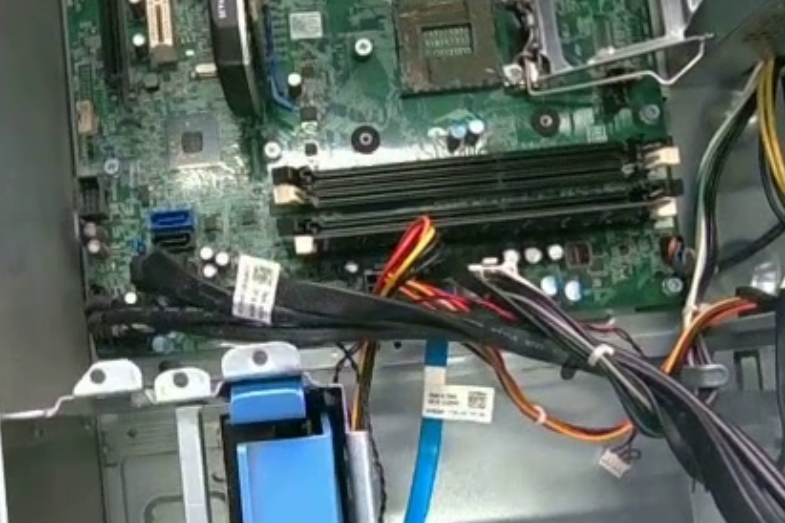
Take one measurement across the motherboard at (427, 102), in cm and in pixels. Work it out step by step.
Real span ≈ 24.4 cm
Endpoints: (71, 102), (661, 102)
Span in the image = 661 − 71 = 590 px
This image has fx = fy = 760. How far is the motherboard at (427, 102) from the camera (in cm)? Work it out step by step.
Distance from the camera = focal length × real span / span in the image = 760 × 24.4 / 590 = 31.4 cm
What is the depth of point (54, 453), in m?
0.261
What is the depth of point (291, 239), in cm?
29.8
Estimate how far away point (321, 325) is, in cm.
24.2
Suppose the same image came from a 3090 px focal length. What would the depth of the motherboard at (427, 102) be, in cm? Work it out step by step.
Distance from the camera = focal length × real span / span in the image = 3090 × 24.4 / 590 = 127.8 cm
